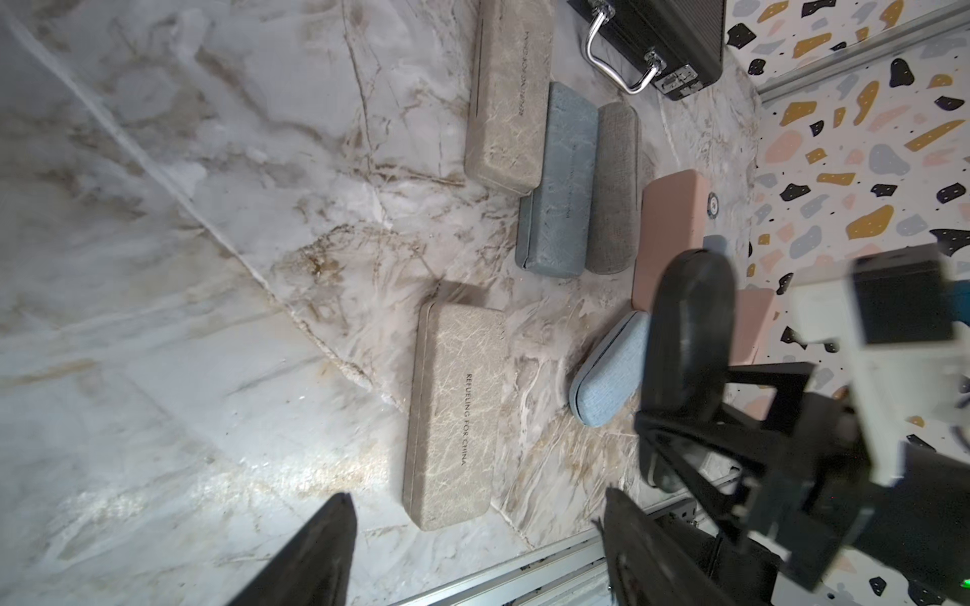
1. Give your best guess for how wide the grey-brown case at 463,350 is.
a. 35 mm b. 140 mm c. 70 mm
c. 70 mm
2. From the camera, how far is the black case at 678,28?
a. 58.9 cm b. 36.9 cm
b. 36.9 cm
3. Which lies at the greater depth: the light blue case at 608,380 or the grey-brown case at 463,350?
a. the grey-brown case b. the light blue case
b. the light blue case
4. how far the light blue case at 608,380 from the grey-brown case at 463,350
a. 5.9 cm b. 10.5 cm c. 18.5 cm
c. 18.5 cm
